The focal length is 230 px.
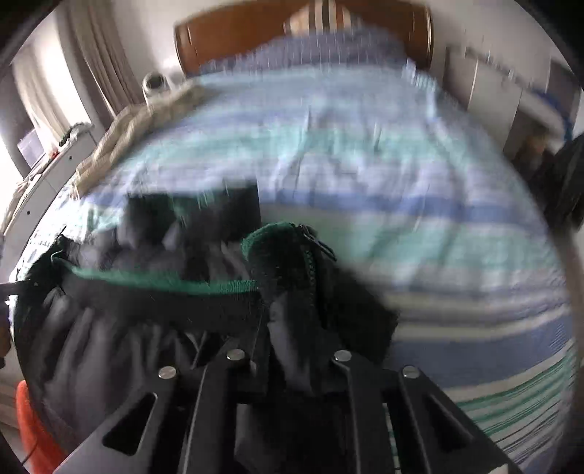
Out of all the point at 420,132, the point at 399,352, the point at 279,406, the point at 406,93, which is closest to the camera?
the point at 279,406

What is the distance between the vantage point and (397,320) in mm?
189

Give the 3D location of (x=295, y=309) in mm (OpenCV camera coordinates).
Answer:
(4, 26, 98)

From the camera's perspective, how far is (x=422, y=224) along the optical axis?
0.244 meters

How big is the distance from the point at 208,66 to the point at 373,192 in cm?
170.8

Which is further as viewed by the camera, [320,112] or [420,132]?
[320,112]

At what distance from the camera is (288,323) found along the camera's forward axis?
0.300 feet

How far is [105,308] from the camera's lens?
7.34 inches

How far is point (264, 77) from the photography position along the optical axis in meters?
0.776

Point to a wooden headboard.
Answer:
[255, 32]

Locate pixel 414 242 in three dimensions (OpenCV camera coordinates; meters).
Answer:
(0.149, -0.011, 0.233)

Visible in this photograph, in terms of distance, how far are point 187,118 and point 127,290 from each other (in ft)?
2.164

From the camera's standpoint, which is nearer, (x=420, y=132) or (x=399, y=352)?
(x=399, y=352)

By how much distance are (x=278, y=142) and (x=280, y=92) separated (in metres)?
0.382

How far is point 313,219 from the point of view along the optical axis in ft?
0.882

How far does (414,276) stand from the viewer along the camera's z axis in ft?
0.691

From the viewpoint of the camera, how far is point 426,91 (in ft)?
1.793

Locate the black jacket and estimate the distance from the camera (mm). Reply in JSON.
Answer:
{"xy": [145, 321], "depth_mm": 188}

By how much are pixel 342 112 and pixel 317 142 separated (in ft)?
0.575
